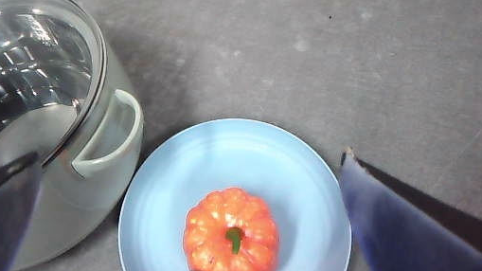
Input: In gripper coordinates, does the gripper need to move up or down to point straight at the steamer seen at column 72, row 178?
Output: down
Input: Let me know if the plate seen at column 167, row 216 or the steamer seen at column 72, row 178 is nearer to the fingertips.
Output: steamer
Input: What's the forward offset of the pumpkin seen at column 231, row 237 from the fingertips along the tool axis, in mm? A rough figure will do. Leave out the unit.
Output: 145
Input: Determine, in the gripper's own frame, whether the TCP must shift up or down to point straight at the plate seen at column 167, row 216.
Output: down
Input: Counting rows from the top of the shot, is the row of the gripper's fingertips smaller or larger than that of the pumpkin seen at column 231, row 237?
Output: smaller
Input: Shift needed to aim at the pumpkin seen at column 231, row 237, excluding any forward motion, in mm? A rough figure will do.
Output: 30 right, 156 down
